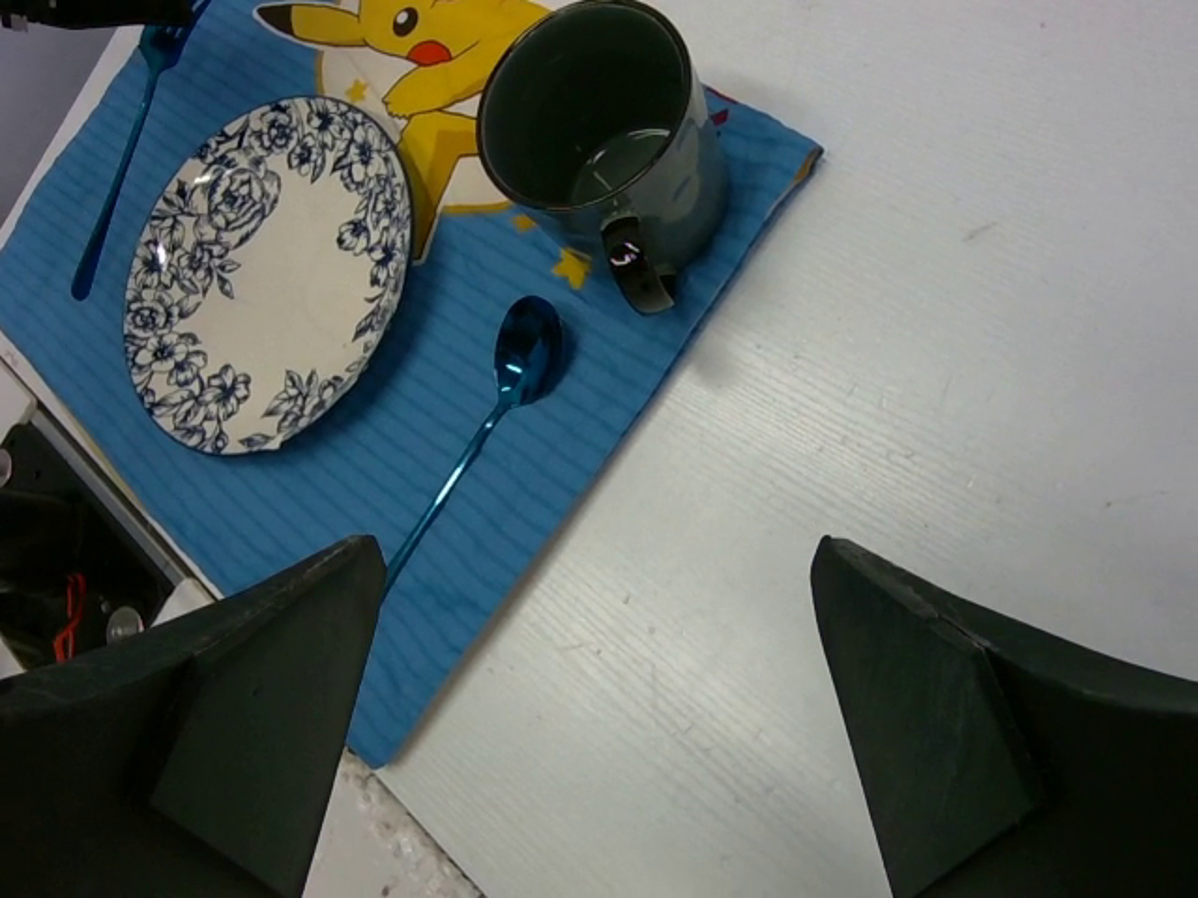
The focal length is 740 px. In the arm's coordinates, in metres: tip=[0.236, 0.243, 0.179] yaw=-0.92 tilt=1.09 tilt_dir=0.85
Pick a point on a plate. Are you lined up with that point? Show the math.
Plate: at (268, 272)
Where the gripper would land if lowered straight down: (749, 573)
Gap right in the image ≈ -0.271 m
Gap up in the image ≈ 0.177 m
Image right, in the arm's axes = (cos(yaw), sin(yaw)) = (cos(-0.92), sin(-0.92)) = (0.606, -0.796)
Image up, in the arm's axes = (-sin(yaw), cos(yaw)) = (0.796, 0.606)
Move = gap right × image right + gap up × image up = -0.271 × (0.606, -0.796) + 0.177 × (0.796, 0.606) = (-0.023, 0.323) m
Goal = tip + move = (0.236, 0.243) + (-0.023, 0.323) = (0.213, 0.566) m
Distance to move = √((-0.023)² + 0.323²) = 0.324 m
Lined up (within 0.02 m)? 0.324 ≥ 0.02, so no
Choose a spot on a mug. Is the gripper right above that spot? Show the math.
Mug: at (596, 131)
Where the gripper would land if lowered straight down: (749, 573)
Gap right in the image ≈ -0.059 m
Gap up in the image ≈ 0.207 m
Image right, in the arm's axes = (cos(yaw), sin(yaw)) = (cos(-0.92), sin(-0.92)) = (0.606, -0.796)
Image up, in the arm's axes = (-sin(yaw), cos(yaw)) = (0.796, 0.606)
Move = gap right × image right + gap up × image up = -0.059 × (0.606, -0.796) + 0.207 × (0.796, 0.606) = (0.129, 0.172) m
Goal = tip + move = (0.236, 0.243) + (0.129, 0.172) = (0.365, 0.415) m
Distance to move = √(0.129² + 0.172²) = 0.215 m
Lined up (within 0.02 m)? 0.215 ≥ 0.02, so no
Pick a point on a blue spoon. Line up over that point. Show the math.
Blue spoon: at (530, 332)
Where the gripper would land if lowered straight down: (749, 573)
Gap right in the image ≈ -0.087 m
Gap up in the image ≈ 0.108 m
Image right, in the arm's axes = (cos(yaw), sin(yaw)) = (cos(-0.92), sin(-0.92)) = (0.606, -0.796)
Image up, in the arm's axes = (-sin(yaw), cos(yaw)) = (0.796, 0.606)
Move = gap right × image right + gap up × image up = -0.087 × (0.606, -0.796) + 0.108 × (0.796, 0.606) = (0.033, 0.135) m
Goal = tip + move = (0.236, 0.243) + (0.033, 0.135) = (0.269, 0.378) m
Distance to move = √(0.033² + 0.135²) = 0.139 m
Lined up already (within 0.02 m)? 0.139 ≥ 0.02, so no
